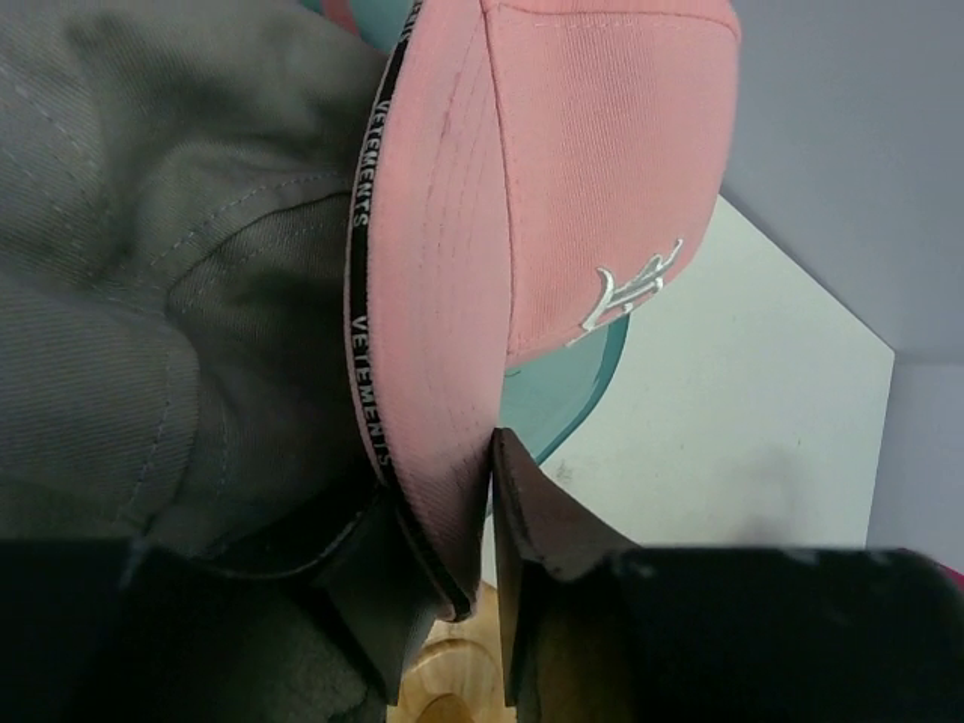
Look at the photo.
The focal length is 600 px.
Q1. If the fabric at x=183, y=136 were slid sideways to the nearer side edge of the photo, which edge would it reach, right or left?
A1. Left

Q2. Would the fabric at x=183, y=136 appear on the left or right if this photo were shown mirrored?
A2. Right

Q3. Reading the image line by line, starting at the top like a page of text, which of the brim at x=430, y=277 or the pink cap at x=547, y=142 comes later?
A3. The brim

